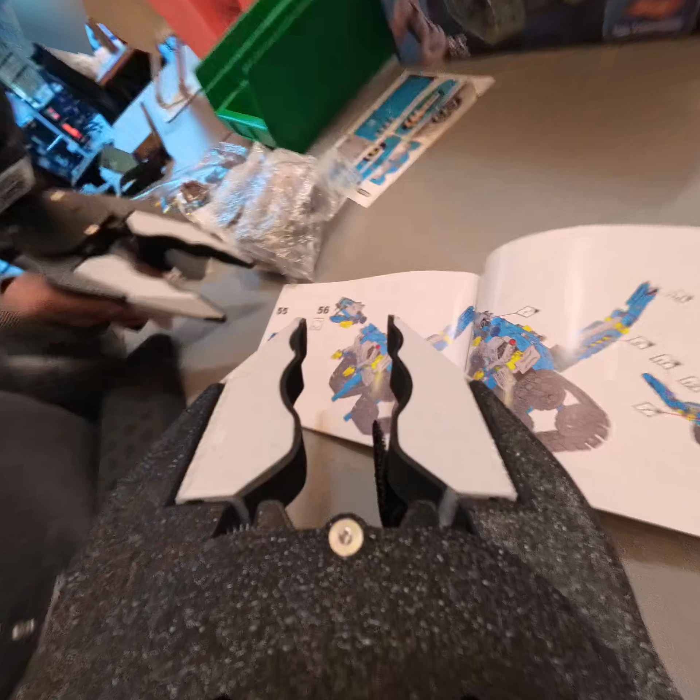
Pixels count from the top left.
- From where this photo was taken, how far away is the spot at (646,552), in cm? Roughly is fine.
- Around 12 cm
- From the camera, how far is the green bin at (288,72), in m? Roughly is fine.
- Around 0.32 m
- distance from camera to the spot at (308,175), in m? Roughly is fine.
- Around 0.28 m
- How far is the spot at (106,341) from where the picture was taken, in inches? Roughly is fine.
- Around 13 in
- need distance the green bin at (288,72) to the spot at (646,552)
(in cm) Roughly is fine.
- Around 48 cm
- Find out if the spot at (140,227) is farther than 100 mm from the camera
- Yes
